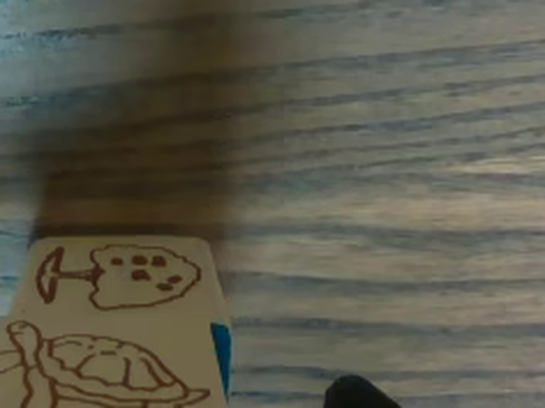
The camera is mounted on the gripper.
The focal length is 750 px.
Does point (x=534, y=284) or point (x=116, y=328) sit farther from the camera?
Point (x=534, y=284).
Which one is closer up, point (x=188, y=402) or point (x=379, y=130)?
Point (x=188, y=402), I think.
Quick check: how far is point (x=493, y=180) from point (x=188, y=402) in m?
Straight line: 0.075 m.
Tell me which of point (x=493, y=180) and point (x=79, y=395) is more distant from the lens.
Point (x=493, y=180).
Find the distance between point (x=68, y=91) and the camera. Give it in m.
About 0.115 m from the camera.
